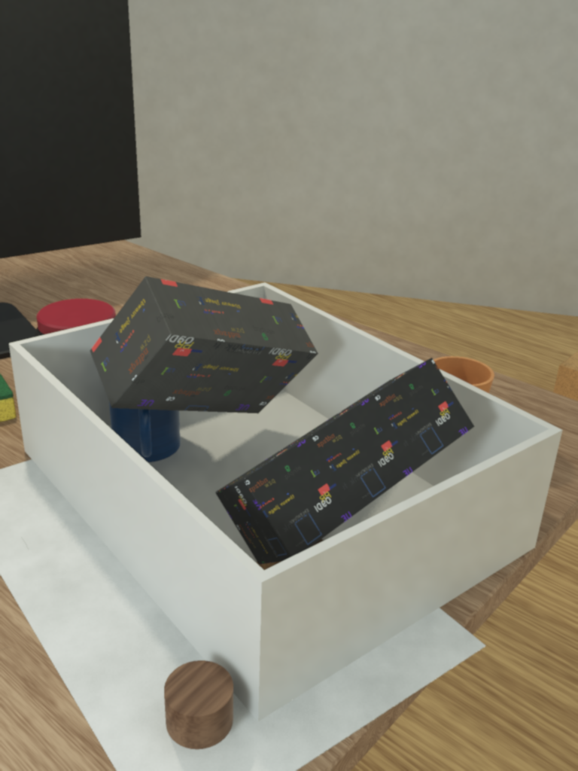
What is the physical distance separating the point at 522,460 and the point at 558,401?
35.1 cm

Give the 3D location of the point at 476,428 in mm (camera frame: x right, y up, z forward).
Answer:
(166, -38, 684)

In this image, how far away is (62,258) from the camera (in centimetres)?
130.6

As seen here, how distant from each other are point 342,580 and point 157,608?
0.554ft

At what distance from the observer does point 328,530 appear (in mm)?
550

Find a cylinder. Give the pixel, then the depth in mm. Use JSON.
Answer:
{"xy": [199, 704], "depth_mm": 483}

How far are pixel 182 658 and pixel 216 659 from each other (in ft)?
0.10

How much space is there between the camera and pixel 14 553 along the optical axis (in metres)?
0.65

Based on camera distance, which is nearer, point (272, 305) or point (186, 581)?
point (186, 581)

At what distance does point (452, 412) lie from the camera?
0.62 m

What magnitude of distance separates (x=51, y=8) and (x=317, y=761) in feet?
2.79

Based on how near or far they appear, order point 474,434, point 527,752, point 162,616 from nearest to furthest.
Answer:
point 162,616, point 474,434, point 527,752

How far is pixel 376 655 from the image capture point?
1.845 ft

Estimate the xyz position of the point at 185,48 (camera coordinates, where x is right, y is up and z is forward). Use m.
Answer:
(-0.398, 1.294, 2.970)

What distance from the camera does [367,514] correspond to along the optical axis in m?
0.70

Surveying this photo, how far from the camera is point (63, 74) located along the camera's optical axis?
37.19 inches

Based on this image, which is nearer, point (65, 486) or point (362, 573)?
point (362, 573)

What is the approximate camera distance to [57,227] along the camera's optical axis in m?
1.02
